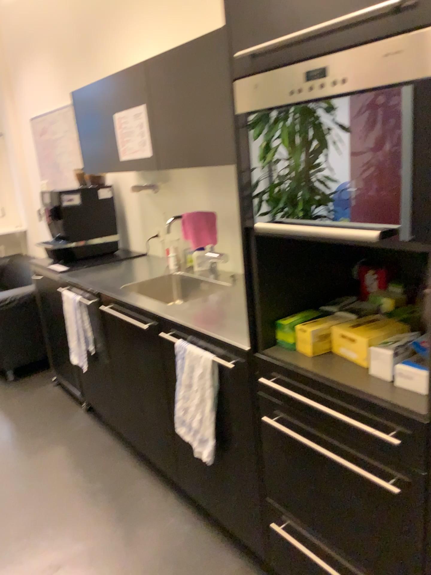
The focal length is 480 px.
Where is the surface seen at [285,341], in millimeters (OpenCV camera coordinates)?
(207, 177, 1397)

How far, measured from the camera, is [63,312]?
2648 millimetres

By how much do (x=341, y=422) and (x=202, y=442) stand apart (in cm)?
72

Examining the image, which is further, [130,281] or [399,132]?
[130,281]

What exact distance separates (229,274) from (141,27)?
1.49 metres

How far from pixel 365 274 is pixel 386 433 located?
609mm

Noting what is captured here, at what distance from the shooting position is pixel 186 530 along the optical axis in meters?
1.93

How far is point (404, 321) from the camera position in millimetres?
1273

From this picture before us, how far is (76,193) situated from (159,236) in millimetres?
585

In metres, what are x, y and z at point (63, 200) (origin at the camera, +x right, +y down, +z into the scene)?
(-0.94, -0.50, 2.95)

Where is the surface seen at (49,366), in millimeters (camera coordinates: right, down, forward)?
(-1209, 622, 3488)

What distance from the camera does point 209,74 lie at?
172 centimetres

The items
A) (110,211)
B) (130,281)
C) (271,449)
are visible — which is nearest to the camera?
(271,449)

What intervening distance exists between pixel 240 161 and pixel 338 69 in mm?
683

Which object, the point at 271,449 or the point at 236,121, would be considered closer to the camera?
the point at 271,449

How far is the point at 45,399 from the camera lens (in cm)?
313

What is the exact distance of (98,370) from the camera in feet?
8.82

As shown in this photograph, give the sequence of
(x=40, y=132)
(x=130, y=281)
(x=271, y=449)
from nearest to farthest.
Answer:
(x=271, y=449), (x=130, y=281), (x=40, y=132)

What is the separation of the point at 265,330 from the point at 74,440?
5.59ft

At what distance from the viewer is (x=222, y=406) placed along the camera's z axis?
5.54ft

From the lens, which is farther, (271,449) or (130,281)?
(130,281)

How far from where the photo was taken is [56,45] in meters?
3.66

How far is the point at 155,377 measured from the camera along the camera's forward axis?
82.0 inches
